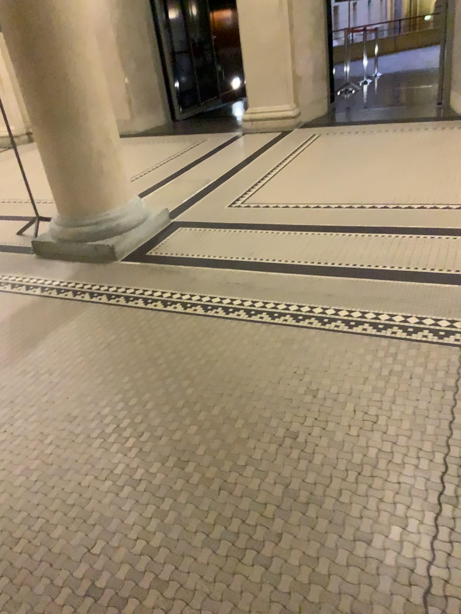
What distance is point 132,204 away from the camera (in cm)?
365

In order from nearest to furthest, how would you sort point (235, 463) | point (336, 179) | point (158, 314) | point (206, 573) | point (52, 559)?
point (206, 573) → point (52, 559) → point (235, 463) → point (158, 314) → point (336, 179)

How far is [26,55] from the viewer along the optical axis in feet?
9.74

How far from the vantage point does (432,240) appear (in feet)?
9.82

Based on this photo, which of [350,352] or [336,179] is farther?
[336,179]

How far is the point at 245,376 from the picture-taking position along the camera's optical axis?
2100 millimetres

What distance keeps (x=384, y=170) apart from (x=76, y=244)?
256 centimetres

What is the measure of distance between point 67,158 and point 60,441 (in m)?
2.05

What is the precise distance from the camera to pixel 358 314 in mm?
2408

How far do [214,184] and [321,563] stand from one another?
3.61 metres

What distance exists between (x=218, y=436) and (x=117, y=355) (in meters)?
0.76

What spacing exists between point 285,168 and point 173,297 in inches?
94.8

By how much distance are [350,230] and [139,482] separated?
217 centimetres

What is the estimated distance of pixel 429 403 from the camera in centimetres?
181

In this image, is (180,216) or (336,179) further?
(336,179)

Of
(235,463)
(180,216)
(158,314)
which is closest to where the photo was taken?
(235,463)

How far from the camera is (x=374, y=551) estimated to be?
1361 millimetres

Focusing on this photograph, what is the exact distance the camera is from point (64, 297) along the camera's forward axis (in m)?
2.98

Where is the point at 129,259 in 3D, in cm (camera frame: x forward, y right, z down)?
(337, -66, -27)

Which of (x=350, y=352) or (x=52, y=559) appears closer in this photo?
(x=52, y=559)

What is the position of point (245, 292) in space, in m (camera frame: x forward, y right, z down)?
(2.75, 0.08, -0.04)

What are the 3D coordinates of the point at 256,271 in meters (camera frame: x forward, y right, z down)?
(2.95, 0.16, -0.17)

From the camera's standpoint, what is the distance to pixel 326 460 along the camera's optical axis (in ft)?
5.43
